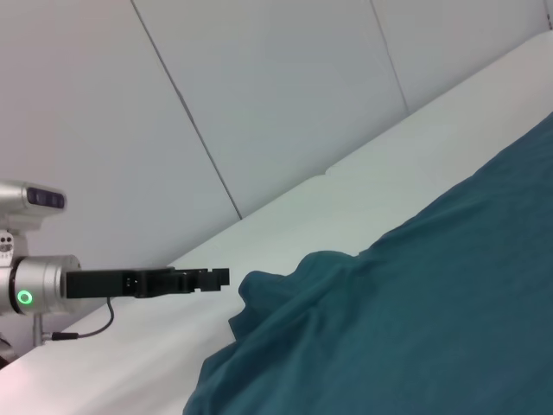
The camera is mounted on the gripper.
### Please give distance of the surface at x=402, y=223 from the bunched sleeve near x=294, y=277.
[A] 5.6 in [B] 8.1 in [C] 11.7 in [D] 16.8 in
A

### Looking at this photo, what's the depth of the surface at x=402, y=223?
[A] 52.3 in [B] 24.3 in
B

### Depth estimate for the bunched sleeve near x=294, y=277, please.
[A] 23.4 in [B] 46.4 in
A

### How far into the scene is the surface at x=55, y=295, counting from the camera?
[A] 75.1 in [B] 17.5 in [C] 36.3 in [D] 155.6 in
B

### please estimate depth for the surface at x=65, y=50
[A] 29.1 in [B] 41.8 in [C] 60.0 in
A

